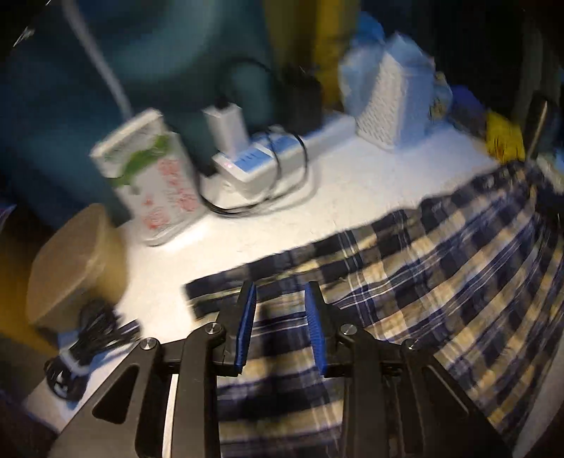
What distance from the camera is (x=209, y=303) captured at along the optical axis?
150mm

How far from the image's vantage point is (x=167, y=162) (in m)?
0.158

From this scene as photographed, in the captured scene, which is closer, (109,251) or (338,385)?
(338,385)

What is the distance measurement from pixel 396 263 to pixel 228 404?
0.500ft

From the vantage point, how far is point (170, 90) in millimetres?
151

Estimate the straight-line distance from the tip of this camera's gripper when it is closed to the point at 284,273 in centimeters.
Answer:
2.7

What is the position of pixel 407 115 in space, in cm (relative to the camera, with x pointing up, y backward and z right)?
(13.8, -19.2, 15.1)

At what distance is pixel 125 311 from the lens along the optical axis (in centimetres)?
16.1

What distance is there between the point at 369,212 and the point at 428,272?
82mm

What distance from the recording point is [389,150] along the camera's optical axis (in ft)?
0.772

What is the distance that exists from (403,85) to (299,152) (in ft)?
0.470

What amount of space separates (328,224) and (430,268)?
9.7 cm

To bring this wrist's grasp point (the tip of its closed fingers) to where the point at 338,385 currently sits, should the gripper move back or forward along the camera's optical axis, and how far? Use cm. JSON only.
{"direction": "back", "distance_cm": 2.5}

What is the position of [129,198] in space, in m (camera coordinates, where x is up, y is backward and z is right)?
(0.031, -0.156, -0.131)

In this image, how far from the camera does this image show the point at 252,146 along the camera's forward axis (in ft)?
0.761

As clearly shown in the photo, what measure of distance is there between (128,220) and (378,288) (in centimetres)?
28.8

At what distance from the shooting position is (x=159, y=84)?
14.0 cm

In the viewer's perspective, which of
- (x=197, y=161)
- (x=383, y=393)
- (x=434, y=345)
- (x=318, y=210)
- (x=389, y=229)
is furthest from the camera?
(x=197, y=161)

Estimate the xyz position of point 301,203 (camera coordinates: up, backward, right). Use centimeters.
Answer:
(3.0, -20.8, 2.2)

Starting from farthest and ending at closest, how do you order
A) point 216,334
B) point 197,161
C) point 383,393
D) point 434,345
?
point 197,161 → point 434,345 → point 216,334 → point 383,393

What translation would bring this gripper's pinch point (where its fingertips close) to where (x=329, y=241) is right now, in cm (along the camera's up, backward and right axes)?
(2.9, -3.2, 3.9)

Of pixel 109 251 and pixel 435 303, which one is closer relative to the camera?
pixel 435 303

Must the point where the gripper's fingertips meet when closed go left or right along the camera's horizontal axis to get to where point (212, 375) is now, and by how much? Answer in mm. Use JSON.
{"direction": "left", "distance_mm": 21}

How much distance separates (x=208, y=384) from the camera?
0.050 meters

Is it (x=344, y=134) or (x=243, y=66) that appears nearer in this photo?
(x=243, y=66)

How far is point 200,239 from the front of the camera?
0.199 metres

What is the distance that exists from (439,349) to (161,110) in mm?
309
